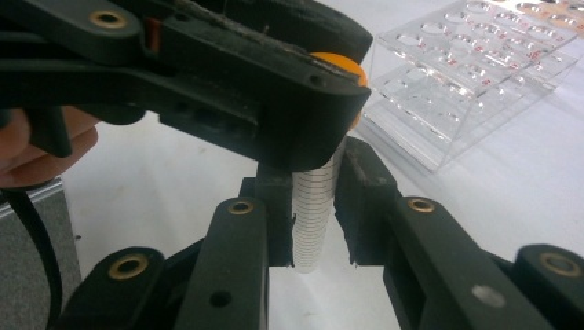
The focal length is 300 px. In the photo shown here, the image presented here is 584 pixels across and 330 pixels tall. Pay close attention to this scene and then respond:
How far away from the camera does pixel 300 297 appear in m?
0.17

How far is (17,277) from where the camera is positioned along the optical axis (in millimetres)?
887

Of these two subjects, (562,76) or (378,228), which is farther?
(562,76)

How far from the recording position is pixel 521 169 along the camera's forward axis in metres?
0.22

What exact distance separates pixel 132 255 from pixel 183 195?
0.15 m

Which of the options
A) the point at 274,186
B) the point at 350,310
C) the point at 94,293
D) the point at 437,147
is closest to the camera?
the point at 94,293

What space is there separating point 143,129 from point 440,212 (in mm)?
254

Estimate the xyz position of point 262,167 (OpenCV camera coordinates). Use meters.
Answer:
(-0.009, 0.001, 0.097)

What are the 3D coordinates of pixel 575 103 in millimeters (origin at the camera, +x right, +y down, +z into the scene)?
(240, -52, 252)

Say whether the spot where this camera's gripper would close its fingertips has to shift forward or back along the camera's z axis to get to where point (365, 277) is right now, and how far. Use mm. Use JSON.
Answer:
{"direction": "forward", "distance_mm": 64}

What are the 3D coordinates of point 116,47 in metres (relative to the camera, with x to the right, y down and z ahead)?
(-0.035, -0.024, 0.060)

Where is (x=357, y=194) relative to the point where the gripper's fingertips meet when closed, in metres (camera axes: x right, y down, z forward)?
(0.011, 0.003, -0.021)

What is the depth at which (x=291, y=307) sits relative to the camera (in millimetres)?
169

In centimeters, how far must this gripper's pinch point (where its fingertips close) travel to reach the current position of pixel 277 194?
2.7

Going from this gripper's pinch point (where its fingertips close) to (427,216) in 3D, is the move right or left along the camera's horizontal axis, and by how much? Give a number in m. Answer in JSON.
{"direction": "right", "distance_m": 0.027}

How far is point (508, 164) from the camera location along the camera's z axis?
219 millimetres

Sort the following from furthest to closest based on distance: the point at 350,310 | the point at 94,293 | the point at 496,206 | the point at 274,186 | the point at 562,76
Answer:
1. the point at 562,76
2. the point at 496,206
3. the point at 350,310
4. the point at 274,186
5. the point at 94,293

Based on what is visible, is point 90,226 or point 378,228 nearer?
point 378,228

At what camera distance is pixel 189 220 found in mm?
206

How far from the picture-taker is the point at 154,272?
2.57 inches

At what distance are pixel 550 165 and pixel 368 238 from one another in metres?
0.21

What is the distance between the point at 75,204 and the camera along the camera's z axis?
220 millimetres

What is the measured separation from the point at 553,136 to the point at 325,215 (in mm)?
226

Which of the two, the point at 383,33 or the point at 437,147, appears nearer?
the point at 383,33

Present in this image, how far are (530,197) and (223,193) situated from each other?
212 millimetres

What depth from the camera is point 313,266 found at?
14.4cm
